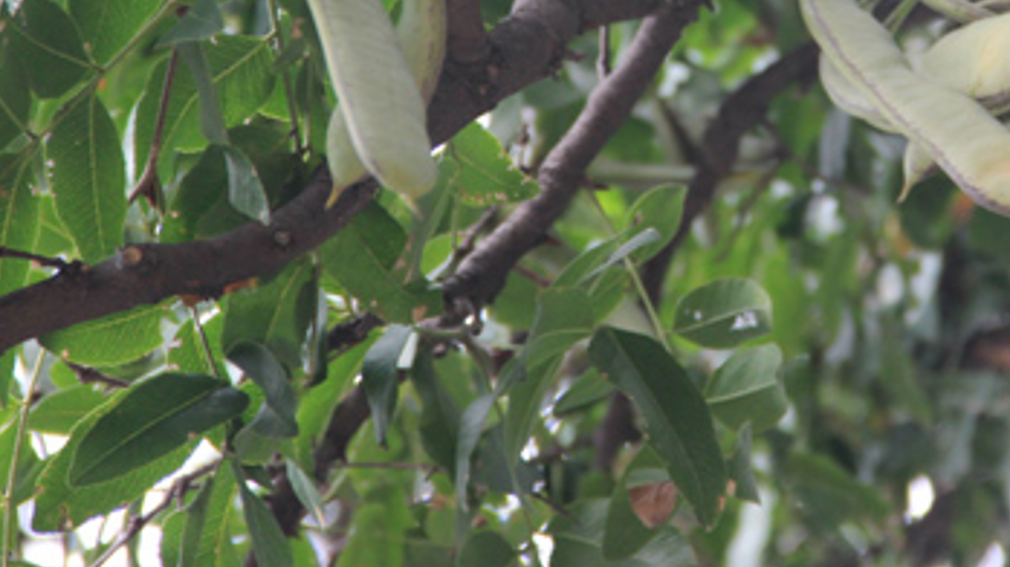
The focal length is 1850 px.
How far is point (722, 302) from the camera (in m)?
0.688
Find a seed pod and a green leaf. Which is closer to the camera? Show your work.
Seed pod: at (360, 36), depth ≈ 51.6 cm
Green leaf: at (667, 415), depth ≈ 61.3 cm
Compare the depths: 51.6 < 61.3
Answer: seed pod
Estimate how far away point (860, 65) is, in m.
0.636
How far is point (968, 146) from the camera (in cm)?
58.4
